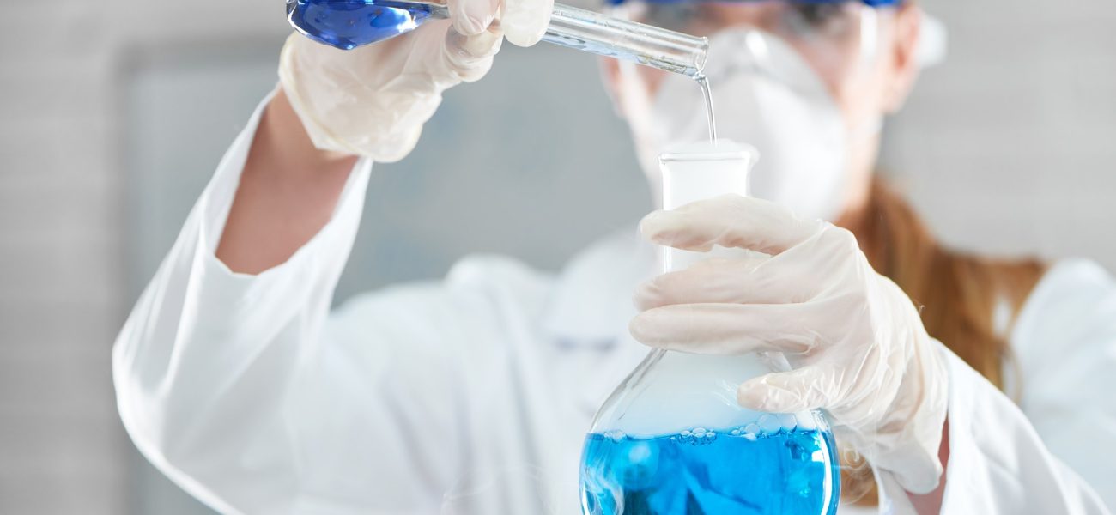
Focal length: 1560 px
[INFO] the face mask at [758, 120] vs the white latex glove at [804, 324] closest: The white latex glove.
